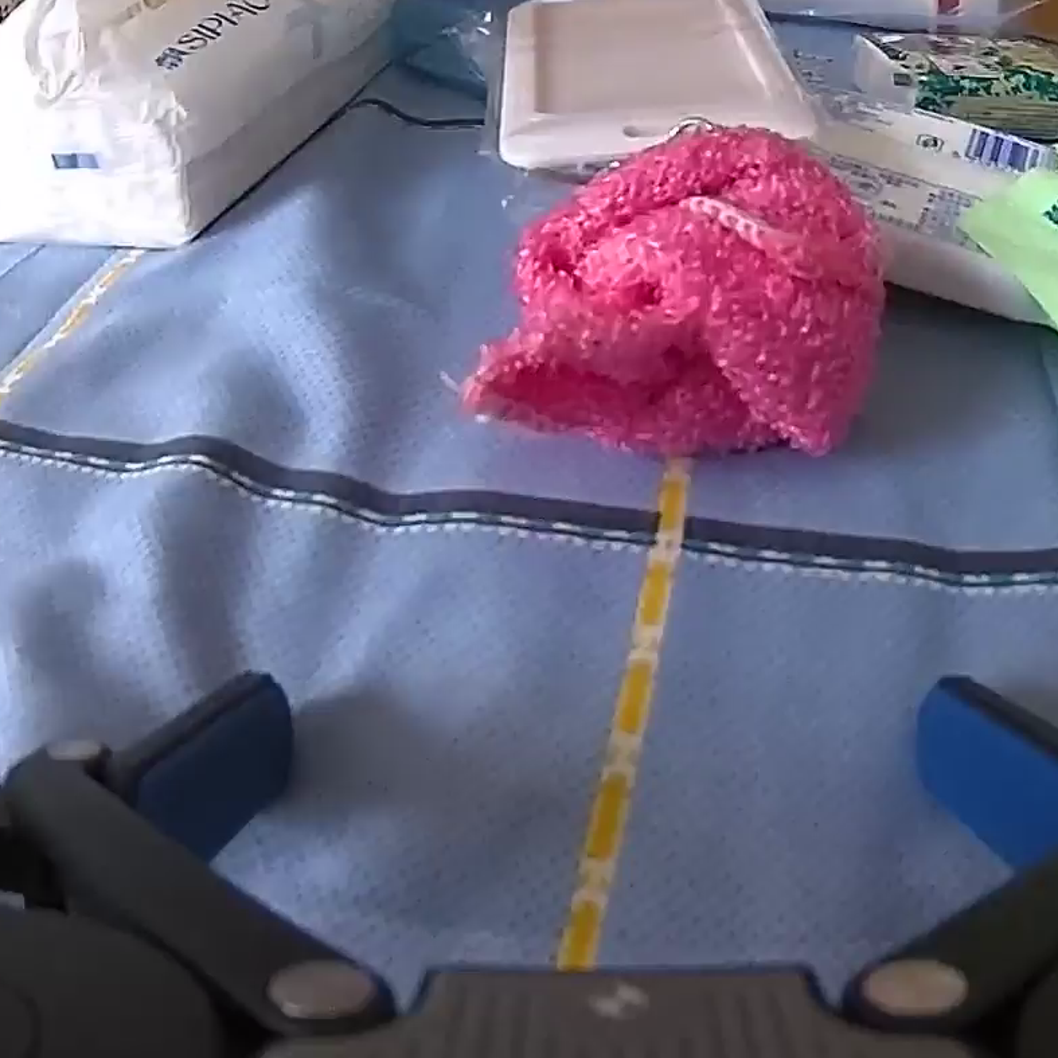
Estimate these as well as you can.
The pink knit is approximately seven centimetres in width.
